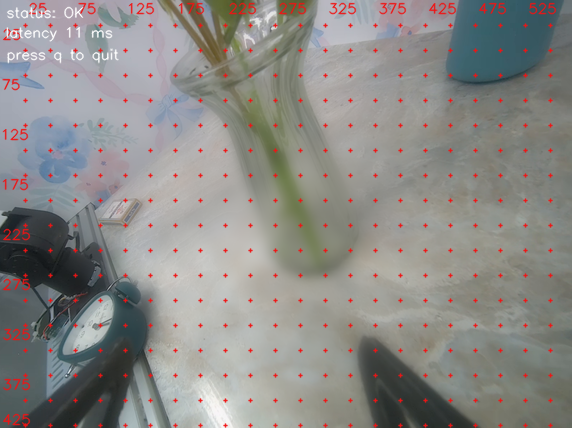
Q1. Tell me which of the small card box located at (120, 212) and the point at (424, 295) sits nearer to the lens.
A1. the point at (424, 295)

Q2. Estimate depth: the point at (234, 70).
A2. 117 mm

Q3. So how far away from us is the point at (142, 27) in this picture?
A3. 546 mm

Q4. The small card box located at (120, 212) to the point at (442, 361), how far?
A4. 548 mm

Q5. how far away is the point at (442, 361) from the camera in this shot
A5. 204 mm

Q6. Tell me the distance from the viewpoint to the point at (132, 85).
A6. 569 mm

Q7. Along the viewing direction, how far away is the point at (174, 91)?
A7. 652 mm

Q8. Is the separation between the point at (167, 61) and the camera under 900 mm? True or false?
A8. true

